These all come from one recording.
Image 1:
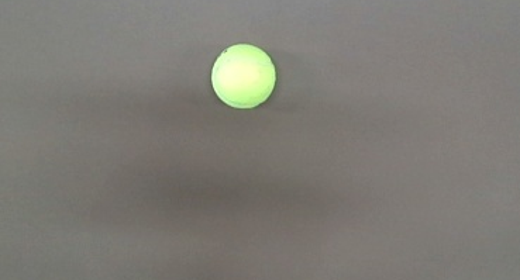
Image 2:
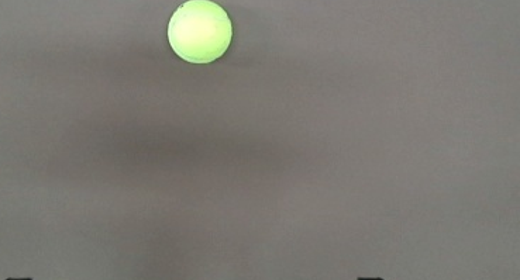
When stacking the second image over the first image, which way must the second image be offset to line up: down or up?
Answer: down
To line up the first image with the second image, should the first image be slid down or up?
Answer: up
